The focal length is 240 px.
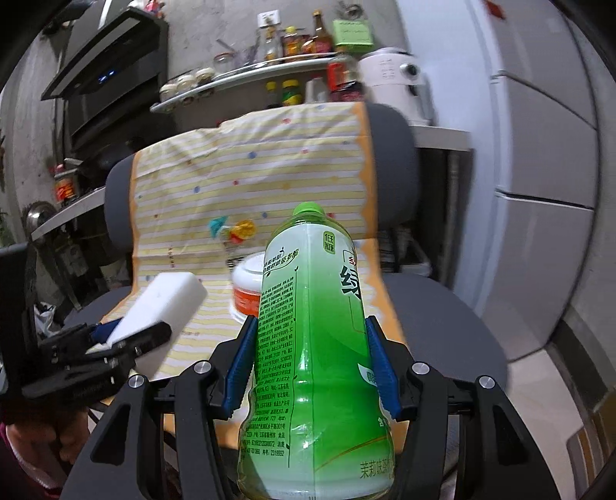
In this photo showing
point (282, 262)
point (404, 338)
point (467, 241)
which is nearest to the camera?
point (282, 262)

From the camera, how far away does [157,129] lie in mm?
806

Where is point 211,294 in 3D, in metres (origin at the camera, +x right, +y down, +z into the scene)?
(-0.193, 0.061, 0.435)

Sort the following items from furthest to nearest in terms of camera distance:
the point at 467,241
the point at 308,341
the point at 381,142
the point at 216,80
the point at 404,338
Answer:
1. the point at 216,80
2. the point at 467,241
3. the point at 381,142
4. the point at 404,338
5. the point at 308,341

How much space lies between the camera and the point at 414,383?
7.0cm

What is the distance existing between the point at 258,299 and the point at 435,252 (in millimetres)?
562

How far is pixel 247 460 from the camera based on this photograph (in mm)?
63

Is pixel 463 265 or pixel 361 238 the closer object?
pixel 361 238

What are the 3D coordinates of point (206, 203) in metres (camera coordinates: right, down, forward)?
(-0.210, -0.120, 0.436)

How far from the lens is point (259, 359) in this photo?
9.9 cm

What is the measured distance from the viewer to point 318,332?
0.10 metres

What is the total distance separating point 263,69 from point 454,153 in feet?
2.20

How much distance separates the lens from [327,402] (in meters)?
0.07

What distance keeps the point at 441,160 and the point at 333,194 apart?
34.9cm

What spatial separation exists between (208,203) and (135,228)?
25.0cm

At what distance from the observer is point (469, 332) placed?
0.26m

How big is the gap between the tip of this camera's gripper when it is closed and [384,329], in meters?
0.21

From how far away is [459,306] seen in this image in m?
0.31

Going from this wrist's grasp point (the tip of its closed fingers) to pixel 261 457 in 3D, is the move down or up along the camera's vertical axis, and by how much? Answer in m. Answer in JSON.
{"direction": "down", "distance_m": 0.032}

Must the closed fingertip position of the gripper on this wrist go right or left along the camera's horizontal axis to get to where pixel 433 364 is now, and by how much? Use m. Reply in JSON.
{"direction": "right", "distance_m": 0.142}

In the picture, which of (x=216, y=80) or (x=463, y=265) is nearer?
(x=463, y=265)

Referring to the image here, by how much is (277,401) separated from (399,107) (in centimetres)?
75.1

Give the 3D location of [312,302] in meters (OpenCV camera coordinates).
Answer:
(0.001, 0.017, 0.103)

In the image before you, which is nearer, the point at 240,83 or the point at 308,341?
the point at 308,341

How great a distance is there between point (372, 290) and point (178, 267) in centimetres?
41.7

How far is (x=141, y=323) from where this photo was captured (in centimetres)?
14.6

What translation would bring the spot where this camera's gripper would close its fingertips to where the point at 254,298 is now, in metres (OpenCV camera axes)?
(-0.079, 0.012, 0.194)
